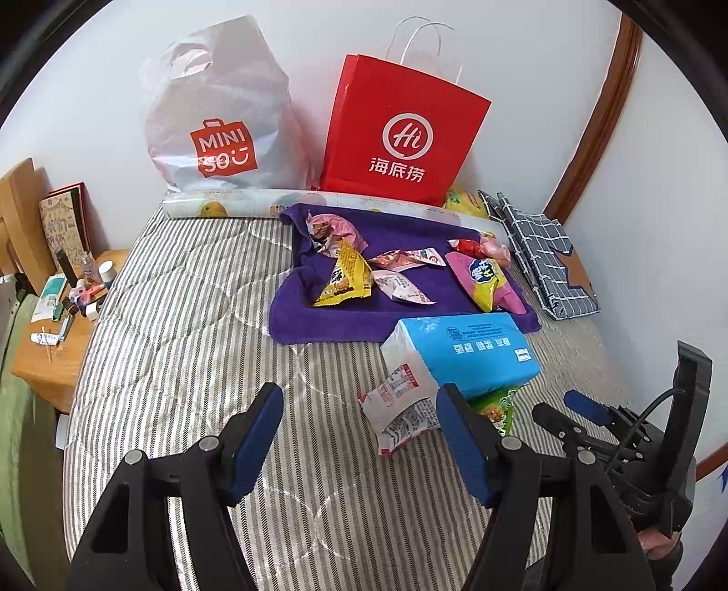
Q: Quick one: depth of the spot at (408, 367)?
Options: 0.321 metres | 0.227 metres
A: 0.227 metres
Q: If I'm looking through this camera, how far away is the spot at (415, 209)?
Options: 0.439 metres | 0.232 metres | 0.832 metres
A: 0.439 metres
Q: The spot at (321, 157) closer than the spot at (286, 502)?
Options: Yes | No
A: No
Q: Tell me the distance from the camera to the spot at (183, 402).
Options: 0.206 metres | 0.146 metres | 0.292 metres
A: 0.206 metres
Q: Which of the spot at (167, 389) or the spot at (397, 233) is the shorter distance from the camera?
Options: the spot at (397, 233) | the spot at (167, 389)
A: the spot at (167, 389)
